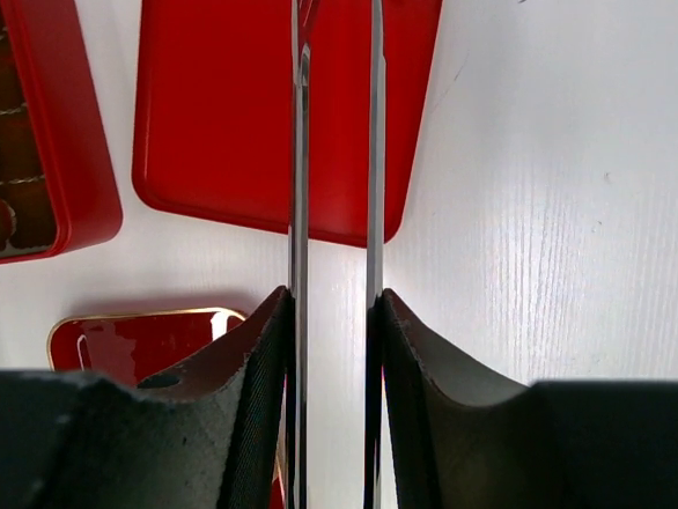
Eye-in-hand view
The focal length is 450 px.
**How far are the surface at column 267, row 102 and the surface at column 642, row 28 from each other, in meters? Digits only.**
0.227

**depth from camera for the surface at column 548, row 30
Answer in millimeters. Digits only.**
261

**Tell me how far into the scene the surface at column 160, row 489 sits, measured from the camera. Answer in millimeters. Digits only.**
48

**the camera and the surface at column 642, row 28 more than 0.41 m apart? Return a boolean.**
false

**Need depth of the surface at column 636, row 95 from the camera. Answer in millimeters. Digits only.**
261

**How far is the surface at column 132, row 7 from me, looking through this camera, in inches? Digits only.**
11.6

